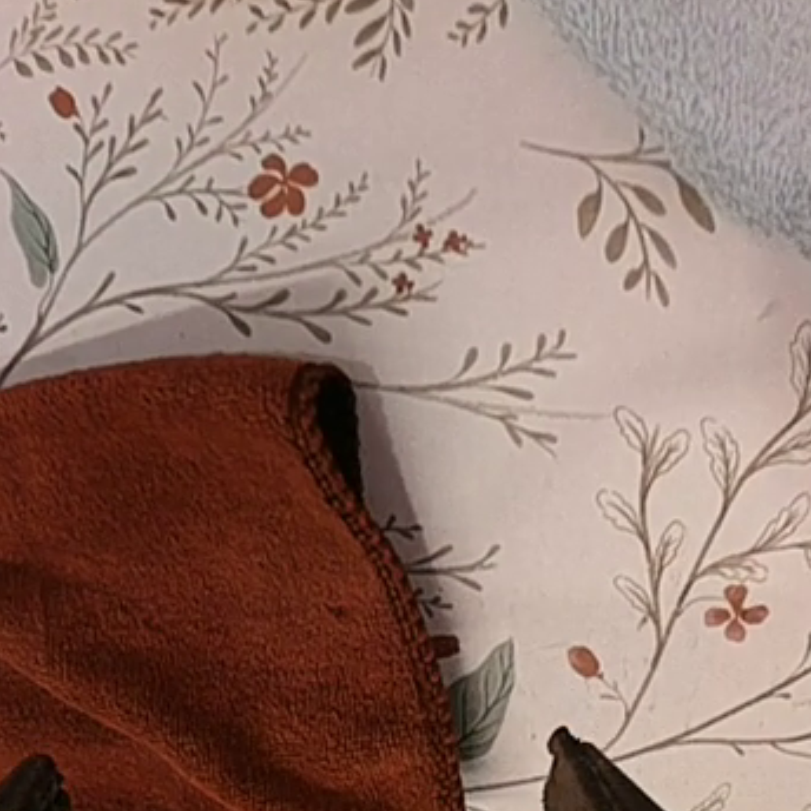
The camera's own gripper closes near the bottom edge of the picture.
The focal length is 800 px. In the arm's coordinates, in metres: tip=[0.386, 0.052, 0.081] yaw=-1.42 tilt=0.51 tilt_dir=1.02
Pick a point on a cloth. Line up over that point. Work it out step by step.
Cloth: pixel (123, 571)
Going straight down, the gripper lands at: (446, 592)
Gap right in the image ≈ -0.077 m
Gap up in the image ≈ -0.003 m
Image right, in the arm's axes = (cos(yaw), sin(yaw)) = (cos(-1.42), sin(-1.42)) = (0.150, -0.989)
Image up, in the arm's axes = (-sin(yaw), cos(yaw)) = (0.989, 0.150)
Move = gap right × image right + gap up × image up = -0.077 × (0.150, -0.989) + (-0.003) × (0.989, 0.150) = (-0.015, 0.076) m
Target = tip + move = (0.386, 0.052) + (-0.015, 0.076) = (0.371, 0.128) m
Distance to move = √((-0.015)² + 0.076²) = 0.077 m
Already lined up (within 0.02 m)? 0.077 ≥ 0.02, so no
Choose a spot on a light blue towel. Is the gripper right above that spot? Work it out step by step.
Light blue towel: pixel (809, 1)
Going straight down, the gripper lands at: (446, 592)
Gap right in the image ≈ 0.073 m
Gap up in the image ≈ 0.117 m
Image right, in the arm's axes = (cos(yaw), sin(yaw)) = (cos(-1.42), sin(-1.42)) = (0.150, -0.989)
Image up, in the arm's axes = (-sin(yaw), cos(yaw)) = (0.989, 0.150)
Move = gap right × image right + gap up × image up = 0.073 × (0.150, -0.989) + 0.117 × (0.989, 0.150) = (0.127, -0.055) m
Target = tip + move = (0.386, 0.052) + (0.127, -0.055) = (0.513, -0.003) m
Distance to move = √(0.127² + (-0.055)²) = 0.138 m
Lined up (within 0.02 m)? 0.138 ≥ 0.02, so no
